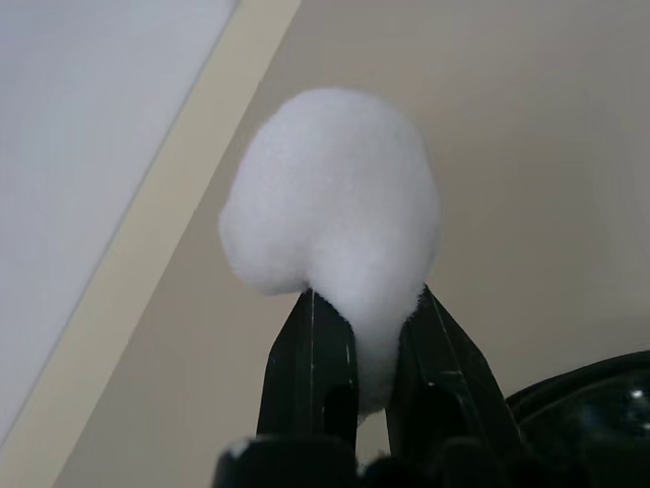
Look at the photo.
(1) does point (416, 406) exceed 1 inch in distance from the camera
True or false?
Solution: True.
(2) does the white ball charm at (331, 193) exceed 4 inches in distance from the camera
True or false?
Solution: False.
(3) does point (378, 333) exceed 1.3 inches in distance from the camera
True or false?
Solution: True.
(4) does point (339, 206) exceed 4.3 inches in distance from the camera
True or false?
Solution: False.
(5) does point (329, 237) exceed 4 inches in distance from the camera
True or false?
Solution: False.
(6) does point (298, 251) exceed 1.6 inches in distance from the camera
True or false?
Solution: True.
